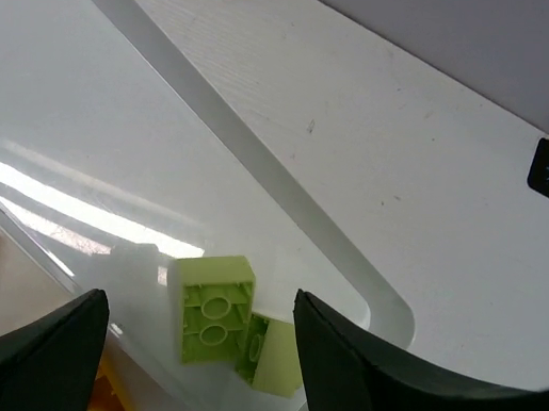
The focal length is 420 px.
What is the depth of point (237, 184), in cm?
21.0
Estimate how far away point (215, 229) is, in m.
0.208
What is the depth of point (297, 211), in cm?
21.0
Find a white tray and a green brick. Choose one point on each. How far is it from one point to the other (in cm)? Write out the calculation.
White tray: at (52, 101), depth ≈ 19.3 cm
Green brick: at (219, 284), depth ≈ 18.0 cm
Gap across the image ≈ 11.4 cm
Depth gap = 19.3 − 18.0 = 1.3 cm
Straight-line distance = √(gap across the image² + depth gap²) = √(11.4² + 1.3²) = 11.5 cm
